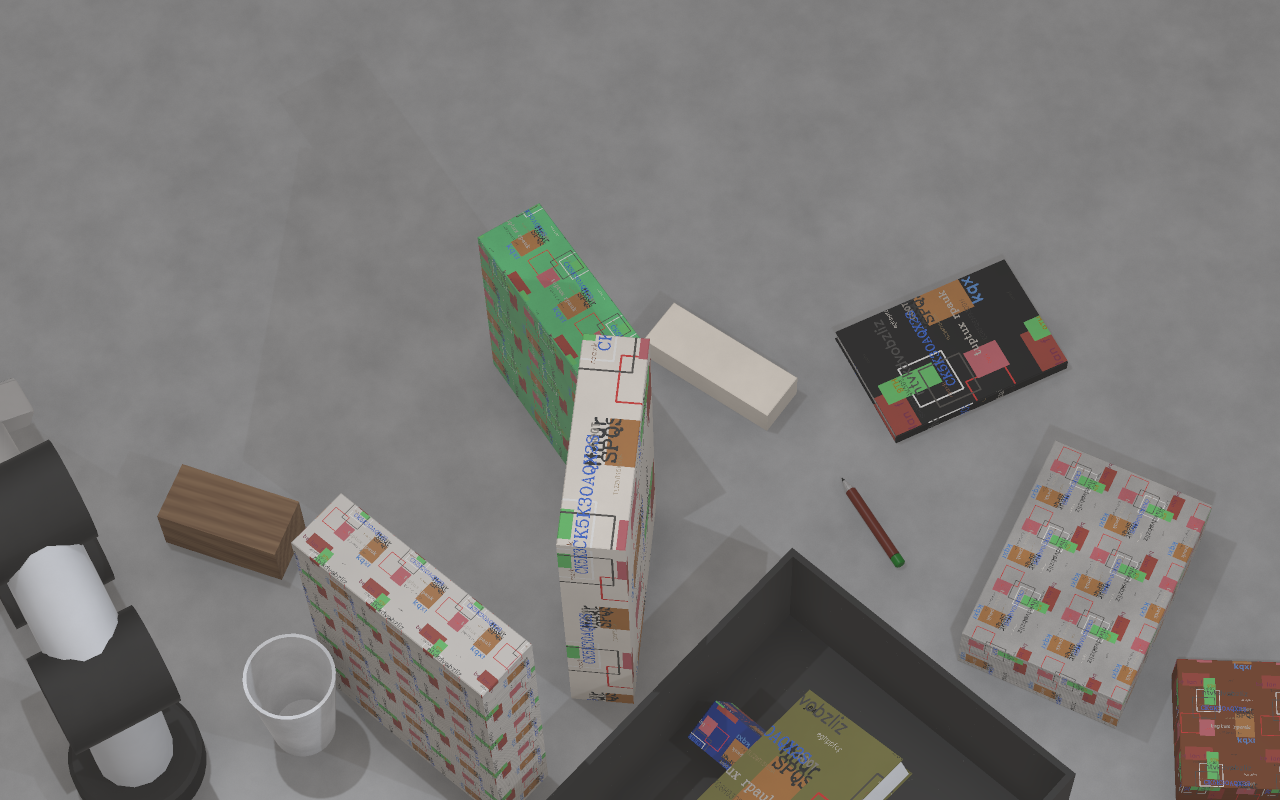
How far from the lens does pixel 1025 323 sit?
9.294ft

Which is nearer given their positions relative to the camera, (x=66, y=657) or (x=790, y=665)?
(x=66, y=657)

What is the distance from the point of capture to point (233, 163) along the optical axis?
9.664ft

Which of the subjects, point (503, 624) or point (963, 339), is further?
point (963, 339)

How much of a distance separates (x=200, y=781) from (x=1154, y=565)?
2.706ft

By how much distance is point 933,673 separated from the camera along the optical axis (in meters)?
2.567

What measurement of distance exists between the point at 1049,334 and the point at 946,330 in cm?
9.2

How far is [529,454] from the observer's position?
2795mm

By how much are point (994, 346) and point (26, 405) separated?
858 mm

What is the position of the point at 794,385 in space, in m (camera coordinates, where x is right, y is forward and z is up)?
(0.137, 2.798, 0.013)

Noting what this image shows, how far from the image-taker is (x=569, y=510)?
2429 mm

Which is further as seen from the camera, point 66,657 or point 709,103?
point 709,103

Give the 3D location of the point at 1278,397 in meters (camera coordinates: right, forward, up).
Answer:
(0.569, 2.807, 0.002)

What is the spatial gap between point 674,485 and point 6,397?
0.589m

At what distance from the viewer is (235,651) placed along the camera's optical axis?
8.891ft

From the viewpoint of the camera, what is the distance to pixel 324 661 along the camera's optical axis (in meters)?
2.604

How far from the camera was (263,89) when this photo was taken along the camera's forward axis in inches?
117.49
